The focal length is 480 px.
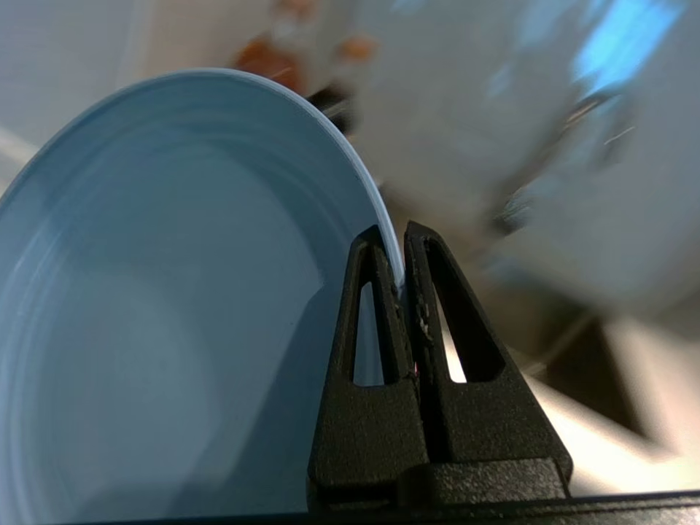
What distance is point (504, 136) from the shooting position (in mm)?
824

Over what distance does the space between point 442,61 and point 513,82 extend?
12.4 cm

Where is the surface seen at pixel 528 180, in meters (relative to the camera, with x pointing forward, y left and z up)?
(0.851, -0.326, 0.150)

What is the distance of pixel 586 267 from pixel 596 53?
391mm

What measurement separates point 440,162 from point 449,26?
0.227 metres

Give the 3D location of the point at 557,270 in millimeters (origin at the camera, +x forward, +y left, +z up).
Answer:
(919, -412, -15)

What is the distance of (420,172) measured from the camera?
88.7 centimetres

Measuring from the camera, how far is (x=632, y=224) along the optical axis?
852 millimetres

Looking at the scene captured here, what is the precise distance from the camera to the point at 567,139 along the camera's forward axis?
31.64 inches

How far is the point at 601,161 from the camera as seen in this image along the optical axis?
2.655ft

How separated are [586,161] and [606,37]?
19.8cm

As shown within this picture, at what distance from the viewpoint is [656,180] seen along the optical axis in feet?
2.642

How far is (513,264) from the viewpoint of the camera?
0.930 metres

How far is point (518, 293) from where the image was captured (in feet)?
3.142
